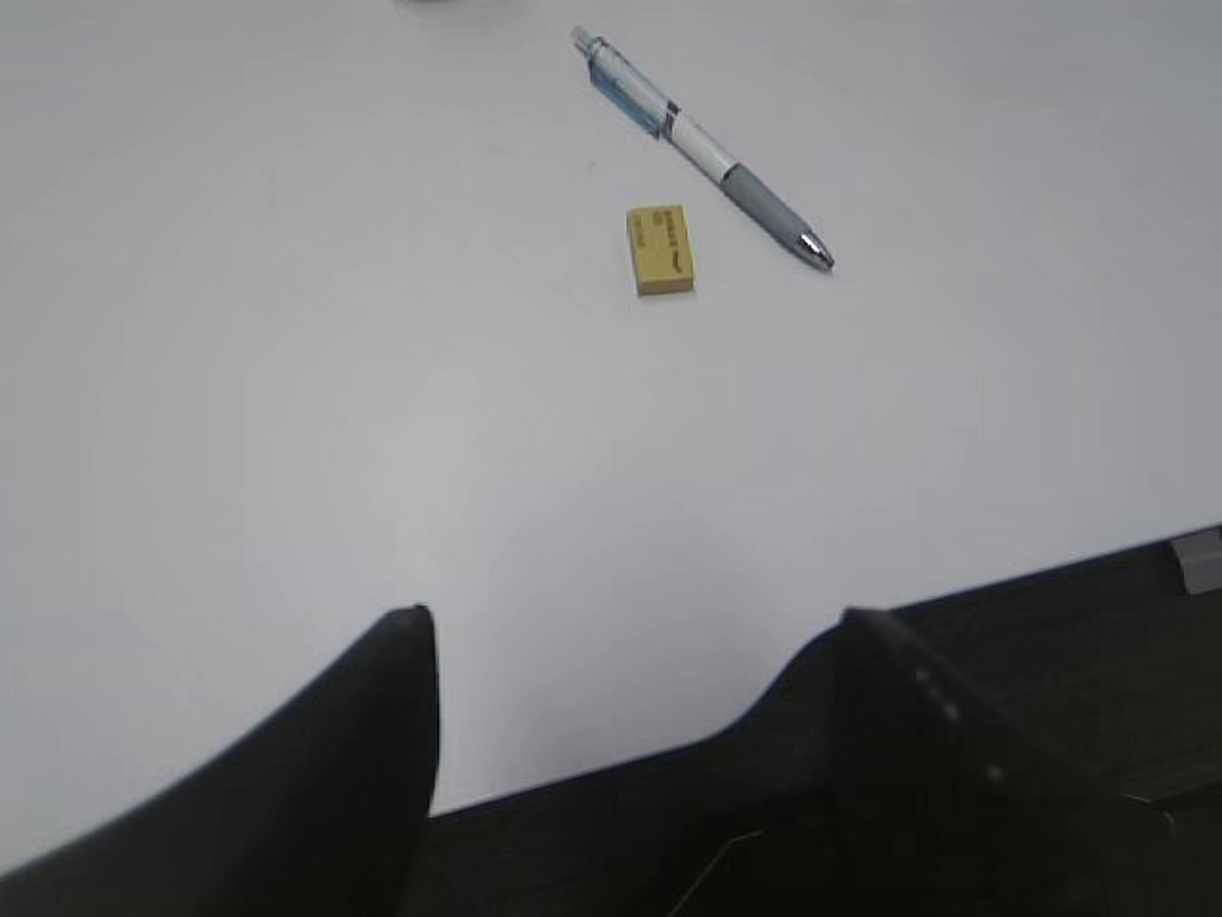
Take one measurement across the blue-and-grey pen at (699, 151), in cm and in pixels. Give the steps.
Real size ≈ 14.8 cm
Edge pixels: (573, 38), (830, 268)
Apparent size = √((830 - 573)² + (268 - 38)²) = 345 px
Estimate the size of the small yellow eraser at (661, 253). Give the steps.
Real size ≈ 3.4 cm
Edge pixels: (654, 207), (667, 292)
Apparent size = √((667 - 654)² + (292 - 207)²) = 86 px
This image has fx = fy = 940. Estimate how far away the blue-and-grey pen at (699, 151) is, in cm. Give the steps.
Distance = focal length · real size / apparent size = 940 · 14.8 / 345 = 40.3 cm
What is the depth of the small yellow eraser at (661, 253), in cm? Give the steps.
Distance = focal length · real size / apparent size = 940 · 3.4 / 86 = 37.2 cm
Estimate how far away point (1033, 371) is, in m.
0.35
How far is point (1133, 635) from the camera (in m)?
1.12
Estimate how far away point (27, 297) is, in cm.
34.5
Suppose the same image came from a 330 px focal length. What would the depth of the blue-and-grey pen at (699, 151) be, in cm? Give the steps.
Distance = focal length · real size / apparent size = 330 · 14.8 / 345 = 14.2 cm
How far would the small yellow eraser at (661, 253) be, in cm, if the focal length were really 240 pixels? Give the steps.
Distance = focal length · real size / apparent size = 240 · 3.4 / 86 = 9.5 cm
